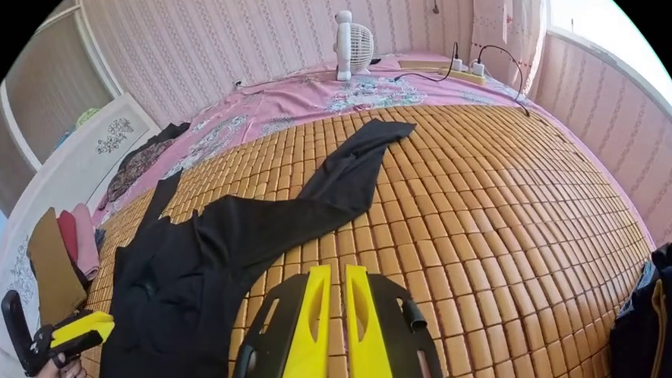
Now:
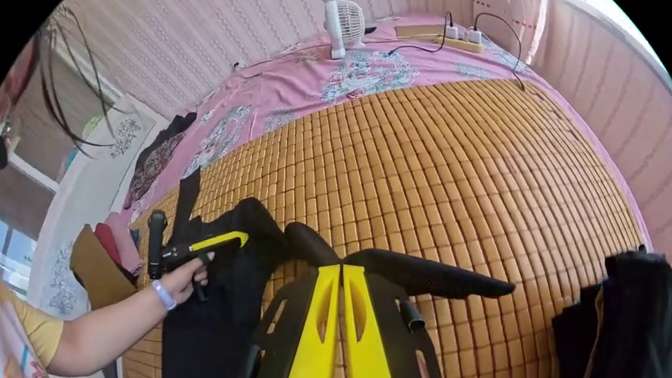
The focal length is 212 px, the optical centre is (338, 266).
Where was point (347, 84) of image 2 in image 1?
[353, 100]
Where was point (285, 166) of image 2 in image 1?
[280, 166]
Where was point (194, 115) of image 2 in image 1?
[187, 125]
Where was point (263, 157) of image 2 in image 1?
[254, 158]
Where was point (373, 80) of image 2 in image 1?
[381, 98]
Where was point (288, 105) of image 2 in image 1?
[288, 114]
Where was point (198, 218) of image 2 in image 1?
[167, 218]
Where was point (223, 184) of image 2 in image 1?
[203, 183]
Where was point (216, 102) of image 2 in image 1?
[211, 114]
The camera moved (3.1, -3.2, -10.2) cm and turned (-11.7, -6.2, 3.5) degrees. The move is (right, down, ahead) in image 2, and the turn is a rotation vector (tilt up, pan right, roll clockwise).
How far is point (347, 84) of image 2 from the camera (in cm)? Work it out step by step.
Same point in image 1: (353, 100)
Lens distortion: too large to triangulate
Depth ≈ 47.6 cm
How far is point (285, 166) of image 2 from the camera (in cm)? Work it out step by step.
Same point in image 1: (280, 166)
Lens distortion: too large to triangulate
Depth ≈ 43.2 cm
